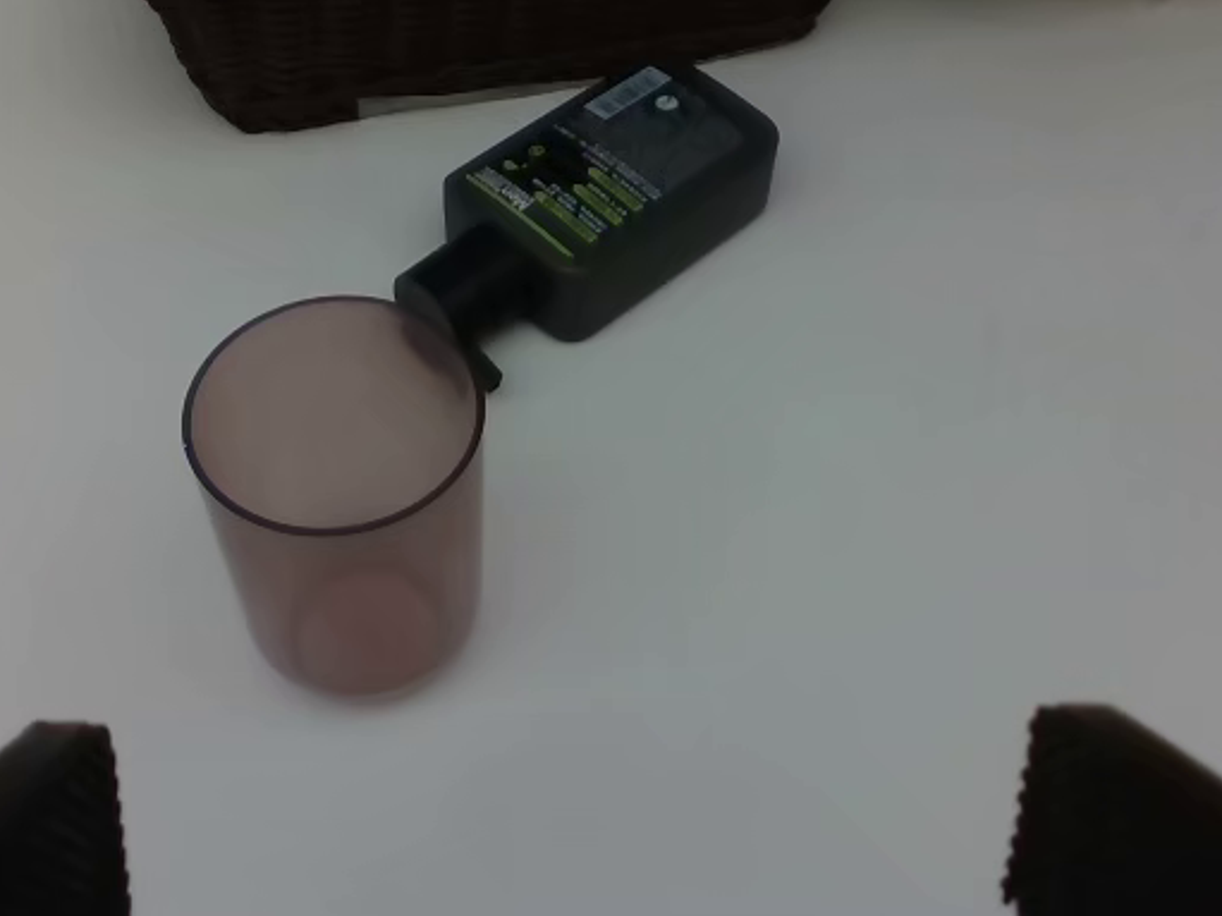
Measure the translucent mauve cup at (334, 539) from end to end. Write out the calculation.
Real span ≈ 10.6 cm
Edge pixels: (334, 297), (334, 692)
Span in pixels = 692 - 297 = 395 px
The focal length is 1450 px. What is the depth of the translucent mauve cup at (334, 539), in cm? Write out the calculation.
Distance = focal length × real span / span in pixels = 1450 × 10.6 / 395 = 38.9 cm
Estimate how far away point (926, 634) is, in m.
0.41
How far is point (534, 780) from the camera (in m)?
0.38
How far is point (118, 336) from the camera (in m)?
0.47
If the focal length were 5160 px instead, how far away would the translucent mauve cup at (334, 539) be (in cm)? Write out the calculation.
Distance = focal length × real span / span in pixels = 5160 × 10.6 / 395 = 138.5 cm
